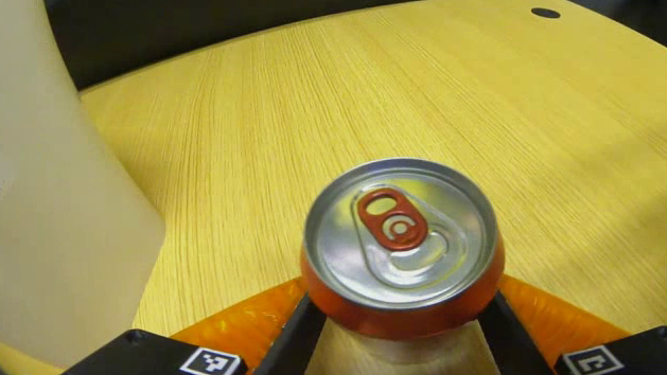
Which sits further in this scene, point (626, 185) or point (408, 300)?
point (626, 185)

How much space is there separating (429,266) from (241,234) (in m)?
0.167

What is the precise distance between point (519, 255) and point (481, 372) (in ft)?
0.275

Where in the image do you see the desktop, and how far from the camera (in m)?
(580, 126), 0.235 m

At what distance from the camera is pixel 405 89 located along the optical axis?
1.016 feet

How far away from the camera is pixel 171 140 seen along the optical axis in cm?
32.0

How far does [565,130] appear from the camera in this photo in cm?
23.6

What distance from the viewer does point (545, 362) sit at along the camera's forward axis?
0.234 feet

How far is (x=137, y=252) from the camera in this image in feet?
0.670

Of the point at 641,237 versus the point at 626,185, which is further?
the point at 626,185

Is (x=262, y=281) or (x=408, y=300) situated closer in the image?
(x=408, y=300)

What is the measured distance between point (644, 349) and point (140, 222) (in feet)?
0.877

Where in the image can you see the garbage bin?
(7, 179)

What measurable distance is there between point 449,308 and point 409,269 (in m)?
0.018

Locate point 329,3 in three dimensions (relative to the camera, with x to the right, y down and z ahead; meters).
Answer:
(-0.020, -0.314, 0.449)

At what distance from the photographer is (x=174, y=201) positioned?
0.857 ft

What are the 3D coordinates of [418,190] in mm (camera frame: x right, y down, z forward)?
(26, 1, 102)

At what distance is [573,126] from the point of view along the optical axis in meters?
0.236

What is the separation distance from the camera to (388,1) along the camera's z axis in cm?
46.8

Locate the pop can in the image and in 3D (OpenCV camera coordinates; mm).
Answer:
(400, 251), at (18, 21, 94)
